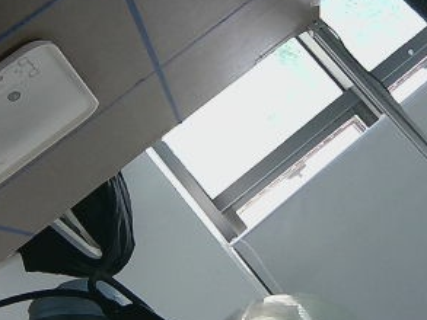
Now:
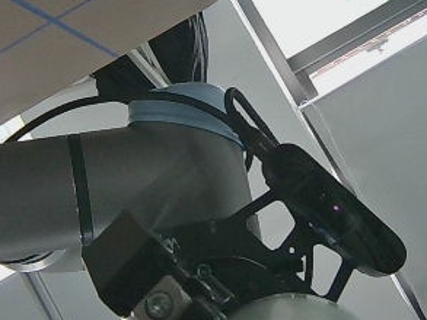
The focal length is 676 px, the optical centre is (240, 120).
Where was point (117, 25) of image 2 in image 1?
[26, 208]
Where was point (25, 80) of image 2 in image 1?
out of view
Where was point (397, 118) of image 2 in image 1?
[326, 240]
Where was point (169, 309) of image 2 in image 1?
out of view
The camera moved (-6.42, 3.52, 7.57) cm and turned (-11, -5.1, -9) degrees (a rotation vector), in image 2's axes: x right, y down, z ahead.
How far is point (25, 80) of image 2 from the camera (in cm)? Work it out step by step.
In image 1: out of view, so can't triangulate
Depth by eye ≈ 125.3 cm
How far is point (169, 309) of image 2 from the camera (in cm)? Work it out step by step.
In image 1: out of view, so can't triangulate
Depth by eye ≈ 23.4 cm
